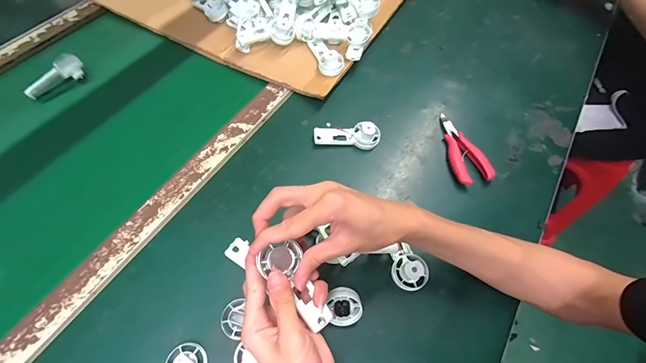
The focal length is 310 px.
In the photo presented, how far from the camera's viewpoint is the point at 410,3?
61.7 centimetres

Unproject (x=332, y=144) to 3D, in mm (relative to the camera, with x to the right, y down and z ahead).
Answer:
(13, -54, 450)

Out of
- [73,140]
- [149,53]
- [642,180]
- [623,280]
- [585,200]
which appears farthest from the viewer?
[642,180]

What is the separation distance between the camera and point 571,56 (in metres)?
0.556

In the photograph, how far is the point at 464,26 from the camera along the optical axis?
0.588 metres

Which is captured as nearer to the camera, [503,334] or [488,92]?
[503,334]

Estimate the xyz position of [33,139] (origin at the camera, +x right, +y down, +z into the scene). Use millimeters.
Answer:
(-440, -64, 477)

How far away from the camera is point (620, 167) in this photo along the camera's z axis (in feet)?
2.561

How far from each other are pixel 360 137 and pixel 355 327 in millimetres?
247

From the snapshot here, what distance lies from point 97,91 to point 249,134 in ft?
0.972

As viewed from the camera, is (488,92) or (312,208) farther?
(488,92)

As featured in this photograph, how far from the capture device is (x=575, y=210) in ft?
3.114

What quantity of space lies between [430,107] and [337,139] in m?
0.164

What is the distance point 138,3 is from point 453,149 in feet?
2.051

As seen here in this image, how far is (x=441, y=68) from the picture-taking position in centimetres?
53.3

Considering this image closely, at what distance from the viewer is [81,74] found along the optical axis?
515 millimetres

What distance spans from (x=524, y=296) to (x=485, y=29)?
48.4 centimetres

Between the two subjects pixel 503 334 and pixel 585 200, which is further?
pixel 585 200

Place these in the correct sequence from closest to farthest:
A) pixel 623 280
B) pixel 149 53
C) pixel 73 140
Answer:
pixel 623 280 → pixel 73 140 → pixel 149 53

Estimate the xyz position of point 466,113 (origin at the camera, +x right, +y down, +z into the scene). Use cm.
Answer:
(22.3, -10.6, 48.4)

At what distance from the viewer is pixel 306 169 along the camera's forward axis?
43.5 centimetres

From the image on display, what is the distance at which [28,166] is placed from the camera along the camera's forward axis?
46.0 cm

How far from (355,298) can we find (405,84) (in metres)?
0.357
